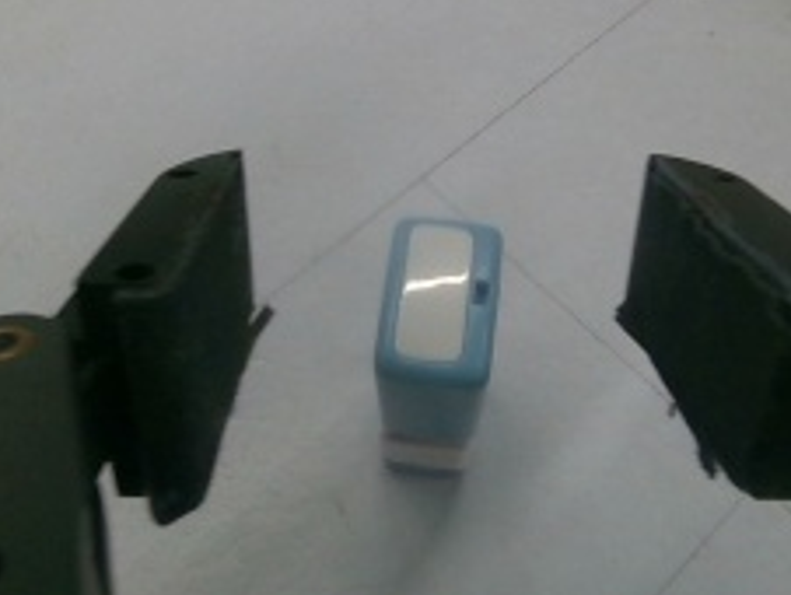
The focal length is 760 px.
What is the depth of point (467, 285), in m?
0.095
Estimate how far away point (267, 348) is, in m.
0.156
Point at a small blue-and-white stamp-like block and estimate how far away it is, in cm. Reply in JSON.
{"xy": [439, 295], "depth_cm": 9.4}
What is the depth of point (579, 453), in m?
0.146
